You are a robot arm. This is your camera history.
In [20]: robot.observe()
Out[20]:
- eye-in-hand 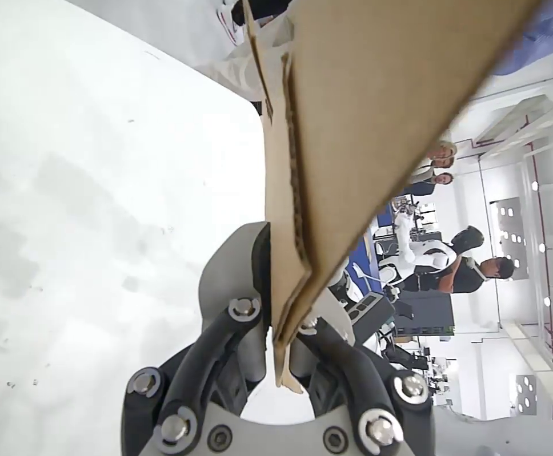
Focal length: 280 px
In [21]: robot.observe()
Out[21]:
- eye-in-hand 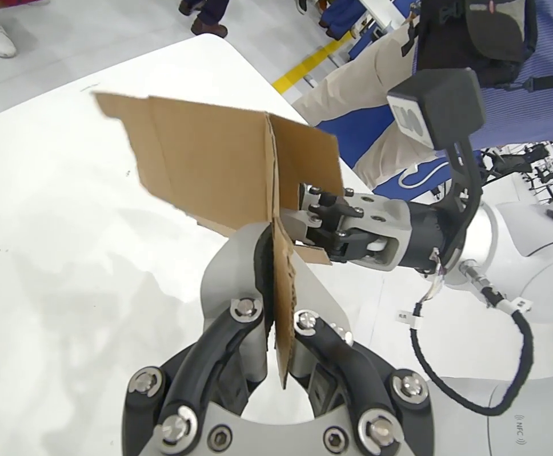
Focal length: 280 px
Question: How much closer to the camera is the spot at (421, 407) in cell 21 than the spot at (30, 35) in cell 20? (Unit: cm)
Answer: 24 centimetres

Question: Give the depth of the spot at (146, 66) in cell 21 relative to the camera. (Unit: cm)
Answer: approximately 47 centimetres

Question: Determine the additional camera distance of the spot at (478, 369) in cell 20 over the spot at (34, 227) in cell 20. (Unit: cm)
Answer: approximately 529 centimetres

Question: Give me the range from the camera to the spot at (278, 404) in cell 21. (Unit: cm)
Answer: approximately 35 centimetres

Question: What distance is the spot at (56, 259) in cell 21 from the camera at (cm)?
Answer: approximately 29 centimetres

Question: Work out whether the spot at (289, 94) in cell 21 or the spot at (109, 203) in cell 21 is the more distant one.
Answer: the spot at (289, 94) in cell 21

